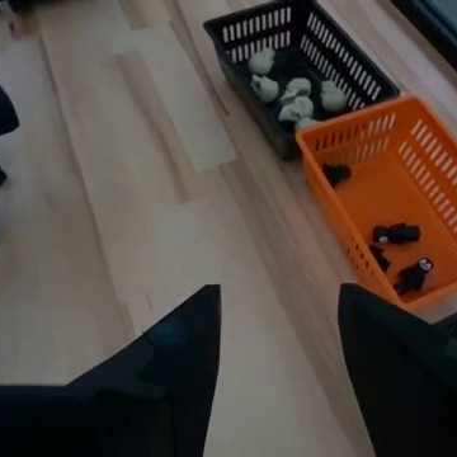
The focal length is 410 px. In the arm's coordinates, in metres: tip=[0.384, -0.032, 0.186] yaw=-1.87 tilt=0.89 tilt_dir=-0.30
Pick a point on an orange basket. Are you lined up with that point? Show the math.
Orange basket: pixel (417, 184)
Spot straight below the gripper: (254, 404)
Gap right in the image ≈ 0.142 m
Gap up in the image ≈ 0.174 m
Image right, in the arm's axes = (cos(yaw), sin(yaw)) = (cos(-1.87), sin(-1.87)) = (-0.295, -0.956)
Image up, in the arm's axes = (-sin(yaw), cos(yaw)) = (0.956, -0.295)
Move = gap right × image right + gap up × image up = 0.142 × (-0.295, -0.956) + 0.174 × (0.956, -0.295) = (0.124, -0.187) m
Target = tip + move = (0.384, -0.032) + (0.124, -0.187) = (0.508, -0.219) m
Length of the move = √(0.124² + (-0.187)²) = 0.224 m
Lined up (within 0.02 m)? 0.224 ≥ 0.02, so no
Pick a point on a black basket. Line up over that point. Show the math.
Black basket: pixel (290, 26)
Spot straight below the gripper: (254, 404)
Gap right in the image ≈ 0.041 m
Gap up in the image ≈ 0.352 m
Image right, in the arm's axes = (cos(yaw), sin(yaw)) = (cos(-1.87), sin(-1.87)) = (-0.295, -0.956)
Image up, in the arm's axes = (-sin(yaw), cos(yaw)) = (0.956, -0.295)
Move = gap right × image right + gap up × image up = 0.041 × (-0.295, -0.956) + 0.352 × (0.956, -0.295) = (0.324, -0.143) m
Target = tip + move = (0.384, -0.032) + (0.324, -0.143) = (0.708, -0.175) m
Length of the move = √(0.324² + (-0.143)²) = 0.354 m
Lined up already (within 0.02 m)? 0.354 ≥ 0.02, so no
